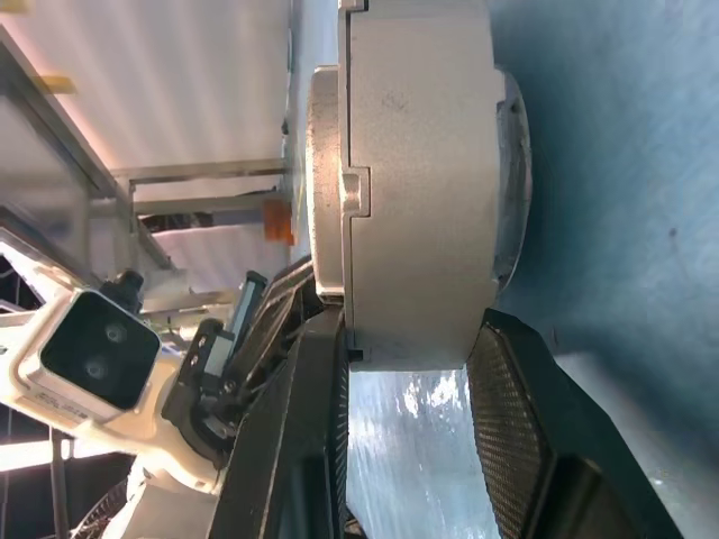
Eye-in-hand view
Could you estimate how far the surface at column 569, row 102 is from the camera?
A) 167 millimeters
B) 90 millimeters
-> B)
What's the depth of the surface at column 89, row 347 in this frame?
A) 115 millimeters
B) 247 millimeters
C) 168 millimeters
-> C)
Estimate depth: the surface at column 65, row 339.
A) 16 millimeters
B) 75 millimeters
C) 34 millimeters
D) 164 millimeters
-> D)
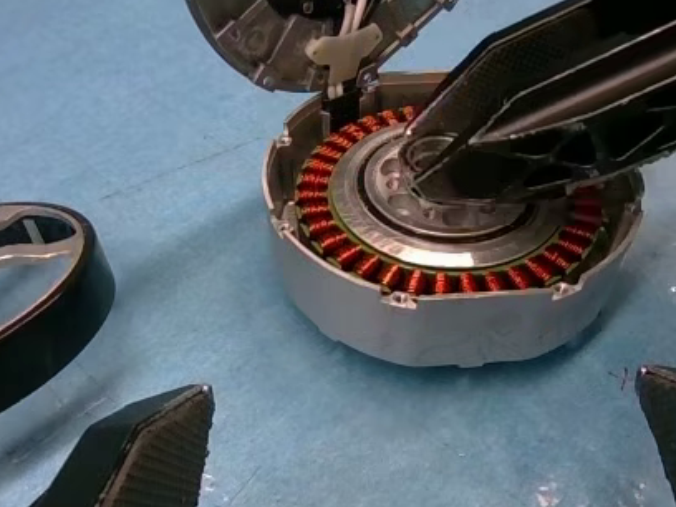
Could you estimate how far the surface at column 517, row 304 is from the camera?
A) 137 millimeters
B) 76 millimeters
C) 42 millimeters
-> A)
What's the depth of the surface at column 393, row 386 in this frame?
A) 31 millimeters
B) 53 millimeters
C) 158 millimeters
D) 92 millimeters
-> C)
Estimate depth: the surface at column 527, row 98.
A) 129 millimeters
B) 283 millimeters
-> A)
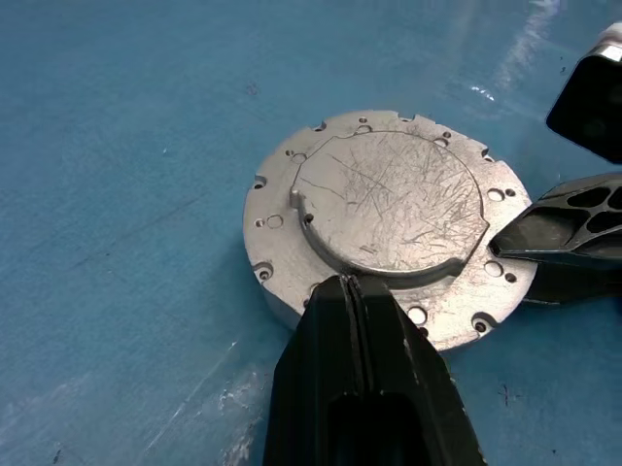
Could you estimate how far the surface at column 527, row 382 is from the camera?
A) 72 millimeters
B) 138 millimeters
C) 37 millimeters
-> B)
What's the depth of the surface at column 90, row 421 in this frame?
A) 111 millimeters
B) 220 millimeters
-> A)
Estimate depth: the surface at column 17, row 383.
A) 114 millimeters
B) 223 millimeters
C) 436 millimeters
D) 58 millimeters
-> A)
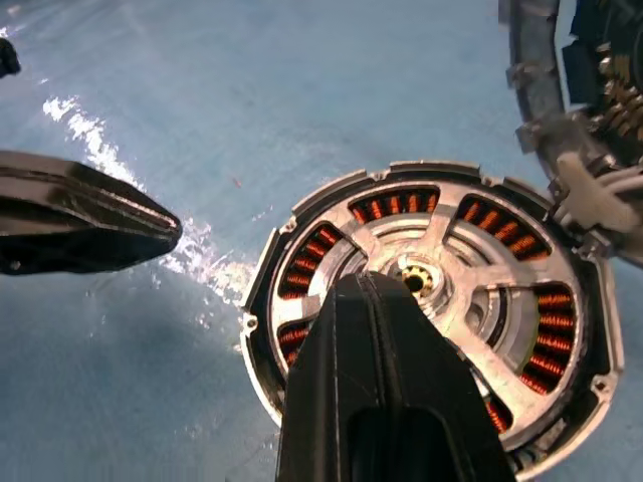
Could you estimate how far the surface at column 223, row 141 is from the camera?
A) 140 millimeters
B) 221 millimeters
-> B)
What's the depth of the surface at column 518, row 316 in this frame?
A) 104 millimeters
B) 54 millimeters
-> A)
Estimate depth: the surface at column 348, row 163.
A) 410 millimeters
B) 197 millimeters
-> B)
